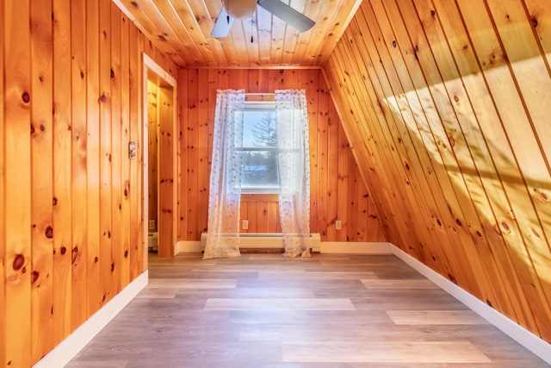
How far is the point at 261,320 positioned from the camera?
6.93 ft

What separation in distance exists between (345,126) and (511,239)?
2.23m

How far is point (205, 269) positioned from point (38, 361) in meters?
1.73

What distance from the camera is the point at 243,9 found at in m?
1.74

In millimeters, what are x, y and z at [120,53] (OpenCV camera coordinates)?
(-1161, -971, 2248)

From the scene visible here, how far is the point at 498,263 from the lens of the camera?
5.94 ft

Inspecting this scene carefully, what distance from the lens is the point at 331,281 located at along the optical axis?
2.82m

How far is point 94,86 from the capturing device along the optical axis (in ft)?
6.28

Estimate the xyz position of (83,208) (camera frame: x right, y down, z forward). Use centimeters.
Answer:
(-115, 15, 181)

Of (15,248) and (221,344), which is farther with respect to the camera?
(221,344)

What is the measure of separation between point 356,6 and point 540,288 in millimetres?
2033

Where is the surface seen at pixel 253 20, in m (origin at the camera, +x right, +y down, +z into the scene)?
(-0.17, -1.30, 2.40)

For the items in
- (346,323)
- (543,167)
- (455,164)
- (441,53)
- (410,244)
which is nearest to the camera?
(543,167)

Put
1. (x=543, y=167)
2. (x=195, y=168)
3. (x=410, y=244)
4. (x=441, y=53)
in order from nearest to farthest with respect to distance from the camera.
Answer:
(x=543, y=167) → (x=441, y=53) → (x=410, y=244) → (x=195, y=168)

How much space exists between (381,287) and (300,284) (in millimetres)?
721

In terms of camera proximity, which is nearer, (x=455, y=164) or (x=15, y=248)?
(x=15, y=248)

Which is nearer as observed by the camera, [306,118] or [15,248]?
[15,248]

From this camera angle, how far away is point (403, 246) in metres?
3.40

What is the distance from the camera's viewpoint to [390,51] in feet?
6.19

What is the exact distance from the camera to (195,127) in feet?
12.2

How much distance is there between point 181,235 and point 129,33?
2.30m

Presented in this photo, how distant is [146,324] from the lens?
2051 mm

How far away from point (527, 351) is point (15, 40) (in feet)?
10.2
